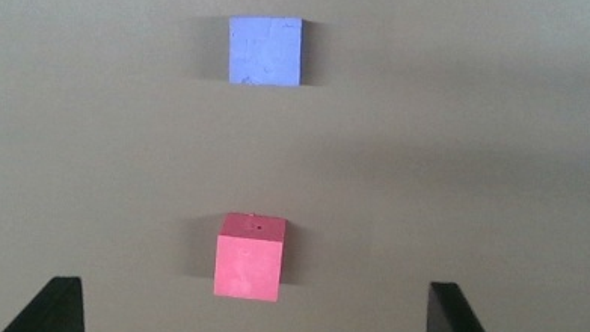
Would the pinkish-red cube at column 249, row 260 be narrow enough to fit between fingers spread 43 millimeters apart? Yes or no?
no
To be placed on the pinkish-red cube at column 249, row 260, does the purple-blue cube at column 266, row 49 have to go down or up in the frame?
down
